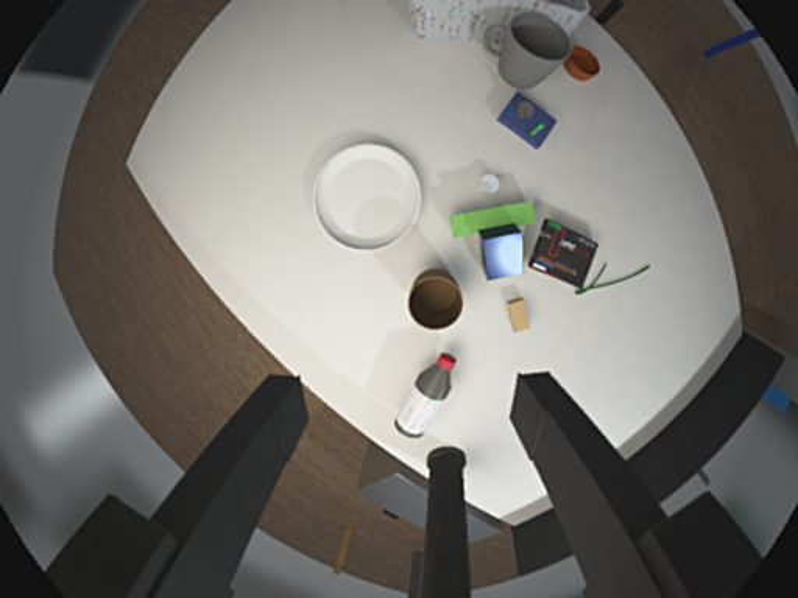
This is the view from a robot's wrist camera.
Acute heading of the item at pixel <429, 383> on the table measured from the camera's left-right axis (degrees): 69 degrees
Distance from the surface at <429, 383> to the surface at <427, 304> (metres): 0.128 m
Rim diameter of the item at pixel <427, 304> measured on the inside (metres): 0.074 m
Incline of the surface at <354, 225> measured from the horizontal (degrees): 0 degrees
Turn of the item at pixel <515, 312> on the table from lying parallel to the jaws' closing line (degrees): 72 degrees
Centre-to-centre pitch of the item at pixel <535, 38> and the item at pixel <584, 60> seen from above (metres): 0.120 m
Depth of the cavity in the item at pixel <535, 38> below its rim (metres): 0.107 m
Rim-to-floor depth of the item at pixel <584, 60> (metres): 0.028 m
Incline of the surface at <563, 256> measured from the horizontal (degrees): 0 degrees
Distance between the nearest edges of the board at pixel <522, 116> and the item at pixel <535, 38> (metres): 0.012 m
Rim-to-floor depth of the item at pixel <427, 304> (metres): 0.069 m
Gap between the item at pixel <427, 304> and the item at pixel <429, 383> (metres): 0.061 m
